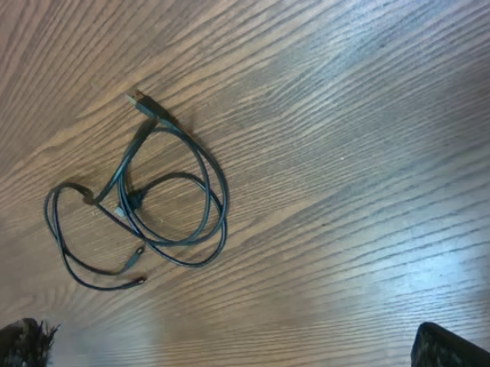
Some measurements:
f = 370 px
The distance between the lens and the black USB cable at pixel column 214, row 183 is 337 mm.
